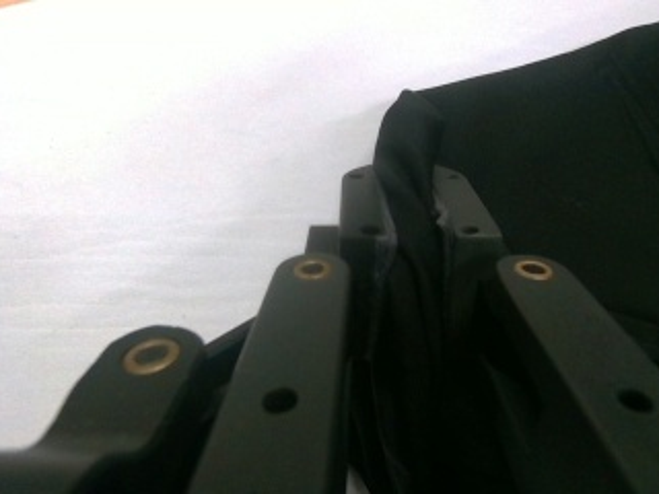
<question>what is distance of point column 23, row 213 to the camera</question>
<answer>Approx. 10.8 centimetres</answer>
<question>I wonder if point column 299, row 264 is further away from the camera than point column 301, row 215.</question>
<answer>Nope</answer>
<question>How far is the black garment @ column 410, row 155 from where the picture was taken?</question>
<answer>Approx. 10.7 centimetres</answer>
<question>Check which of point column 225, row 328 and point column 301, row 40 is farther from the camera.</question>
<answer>Point column 301, row 40</answer>
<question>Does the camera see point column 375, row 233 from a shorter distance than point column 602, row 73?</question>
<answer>Yep</answer>
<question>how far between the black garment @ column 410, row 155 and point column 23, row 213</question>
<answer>Approx. 9.0 centimetres</answer>
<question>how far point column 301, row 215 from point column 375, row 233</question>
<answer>Approx. 3.1 centimetres</answer>
